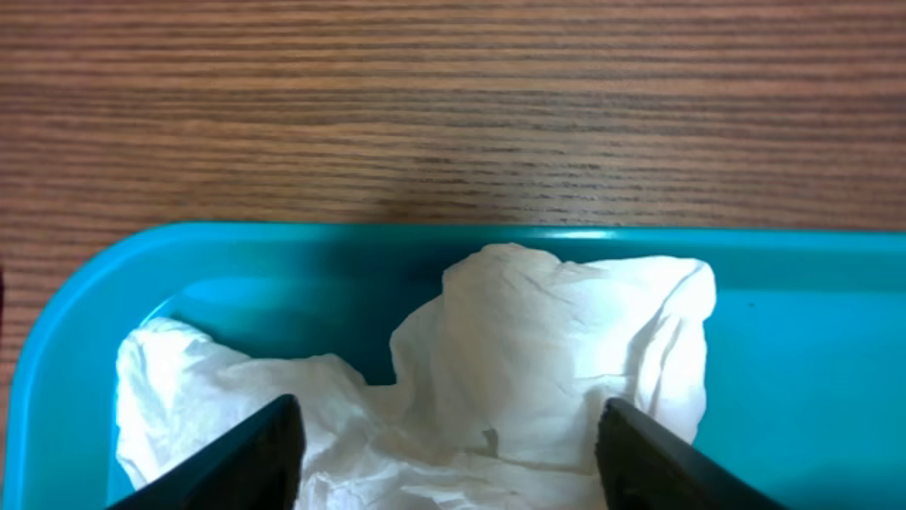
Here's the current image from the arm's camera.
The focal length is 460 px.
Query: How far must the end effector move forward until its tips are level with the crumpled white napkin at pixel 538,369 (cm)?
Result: 0.5 cm
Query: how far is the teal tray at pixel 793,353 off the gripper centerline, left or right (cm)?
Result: Right by 9.2 cm
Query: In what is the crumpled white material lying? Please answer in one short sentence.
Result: The crumpled white material is lying in a teal tray.
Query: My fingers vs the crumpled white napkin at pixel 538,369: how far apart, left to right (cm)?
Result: Right by 1.9 cm
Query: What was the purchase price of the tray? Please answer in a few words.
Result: Cannot be determined from the photo.
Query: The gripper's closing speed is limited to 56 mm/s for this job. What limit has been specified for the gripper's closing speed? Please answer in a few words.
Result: 56 mm/s.
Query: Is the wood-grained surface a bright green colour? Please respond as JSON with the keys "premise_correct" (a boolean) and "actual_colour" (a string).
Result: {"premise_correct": false, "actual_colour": "brown"}
